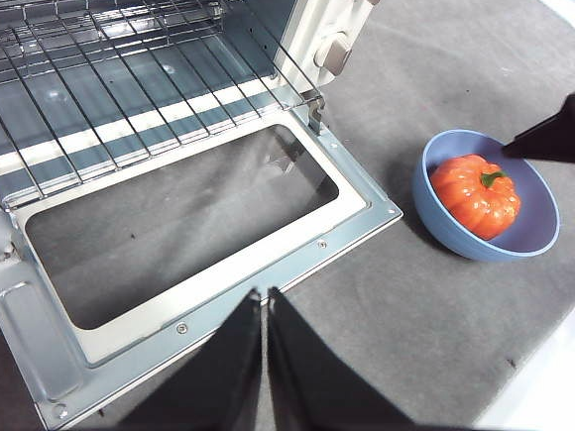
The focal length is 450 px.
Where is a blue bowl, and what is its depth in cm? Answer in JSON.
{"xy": [533, 230], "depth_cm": 41.0}
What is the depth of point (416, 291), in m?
0.388
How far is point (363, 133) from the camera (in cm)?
48.1
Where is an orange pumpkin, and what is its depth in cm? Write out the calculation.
Location: (472, 187)
Edge pixels: (445, 160), (510, 225)
Span in the image = √((510 - 445)² + (225 - 160)²) = 92 px
True span ≈ 8.0 cm
Distance = focal length · true span / span in the image = 450 · 8.0 / 92 = 39.1 cm
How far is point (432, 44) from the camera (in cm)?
61.6
